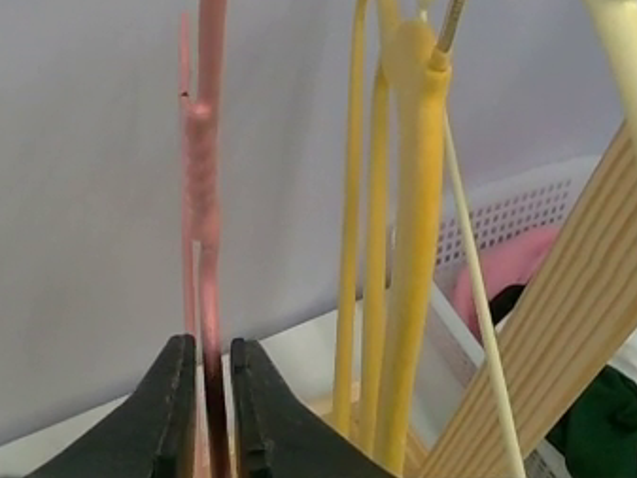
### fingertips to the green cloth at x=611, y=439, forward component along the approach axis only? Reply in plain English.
Along the gripper's pointing direction, the green cloth at x=611, y=439 lies ahead of the fingertips by 5.8 in.

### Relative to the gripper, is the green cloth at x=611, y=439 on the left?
no

